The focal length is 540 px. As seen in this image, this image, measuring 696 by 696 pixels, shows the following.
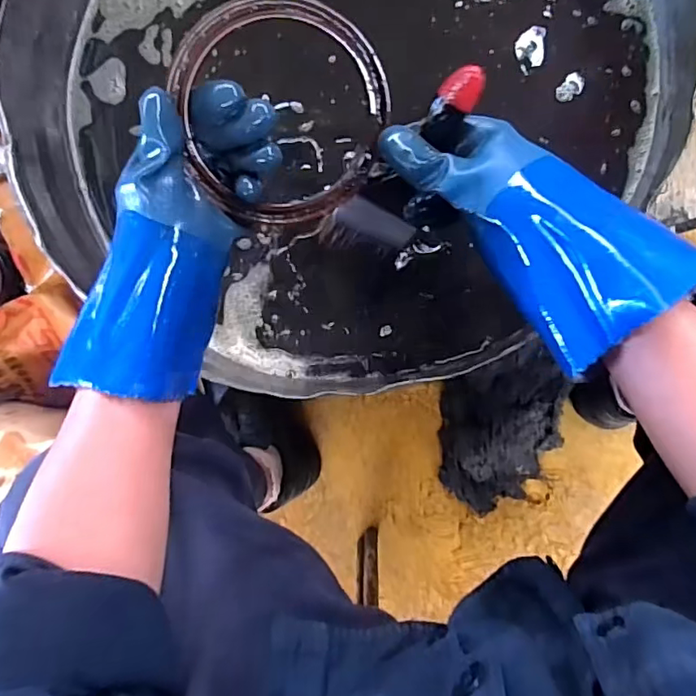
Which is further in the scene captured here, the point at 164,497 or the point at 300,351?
the point at 300,351

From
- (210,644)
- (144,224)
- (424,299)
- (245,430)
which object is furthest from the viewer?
(245,430)

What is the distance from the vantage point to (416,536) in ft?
2.586

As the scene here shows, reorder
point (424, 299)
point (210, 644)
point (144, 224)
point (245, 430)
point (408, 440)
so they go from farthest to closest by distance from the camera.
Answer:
1. point (408, 440)
2. point (245, 430)
3. point (424, 299)
4. point (210, 644)
5. point (144, 224)

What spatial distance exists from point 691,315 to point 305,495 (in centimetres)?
60.3

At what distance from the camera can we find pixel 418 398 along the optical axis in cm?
77.1

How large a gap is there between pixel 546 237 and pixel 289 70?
300 millimetres

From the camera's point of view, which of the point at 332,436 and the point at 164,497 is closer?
the point at 164,497

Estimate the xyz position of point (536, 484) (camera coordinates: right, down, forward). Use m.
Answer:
(0.253, 0.172, 0.758)

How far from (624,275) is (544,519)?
55.0 centimetres

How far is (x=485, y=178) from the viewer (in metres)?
0.325

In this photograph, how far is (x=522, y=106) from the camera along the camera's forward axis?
0.441 meters

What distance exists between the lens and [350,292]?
1.569 ft

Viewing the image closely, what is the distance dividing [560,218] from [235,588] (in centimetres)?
32.4

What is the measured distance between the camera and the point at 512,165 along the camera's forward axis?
1.060 ft

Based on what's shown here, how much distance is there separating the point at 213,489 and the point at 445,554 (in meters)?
0.462

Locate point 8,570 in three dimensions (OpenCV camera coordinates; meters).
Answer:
(-0.164, 0.103, 0.296)

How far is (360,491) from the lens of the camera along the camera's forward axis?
79.2 centimetres

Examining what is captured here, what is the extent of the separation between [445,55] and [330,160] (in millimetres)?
141

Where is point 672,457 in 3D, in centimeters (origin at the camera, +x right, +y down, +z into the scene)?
(17.8, 5.6, 30.5)

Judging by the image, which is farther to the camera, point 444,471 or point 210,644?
point 444,471

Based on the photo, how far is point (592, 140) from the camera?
439mm

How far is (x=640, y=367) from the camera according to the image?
30.2 cm
